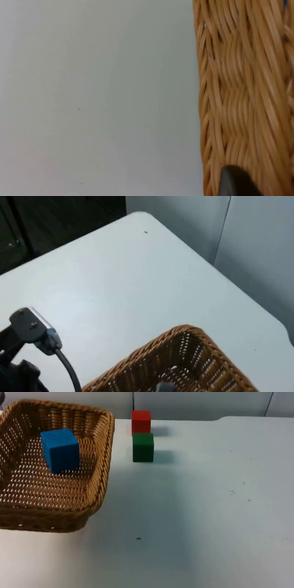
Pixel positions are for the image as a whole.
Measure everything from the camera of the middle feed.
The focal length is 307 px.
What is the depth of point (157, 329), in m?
0.63
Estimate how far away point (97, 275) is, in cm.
70.2
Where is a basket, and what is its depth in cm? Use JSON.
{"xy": [212, 368], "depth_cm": 49.9}
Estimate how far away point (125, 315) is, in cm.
64.4
